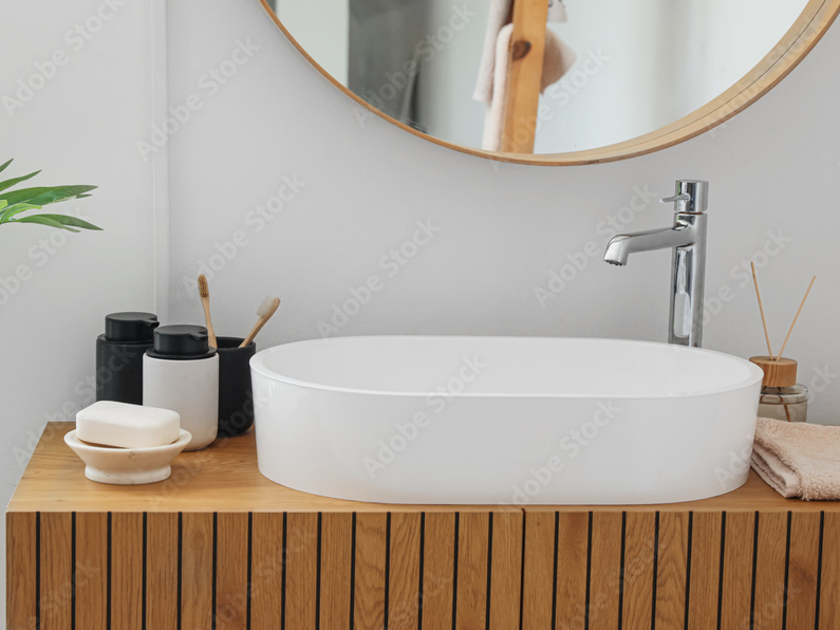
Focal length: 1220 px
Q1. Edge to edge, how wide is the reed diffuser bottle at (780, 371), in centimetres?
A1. 5.0 centimetres

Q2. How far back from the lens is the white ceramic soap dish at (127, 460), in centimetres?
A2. 112.8 centimetres

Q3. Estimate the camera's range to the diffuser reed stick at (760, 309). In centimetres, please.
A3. 144.3 centimetres

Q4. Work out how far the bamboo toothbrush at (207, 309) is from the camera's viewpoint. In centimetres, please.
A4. 133.5 centimetres

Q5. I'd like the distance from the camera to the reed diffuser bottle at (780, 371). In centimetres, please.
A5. 135.3 centimetres

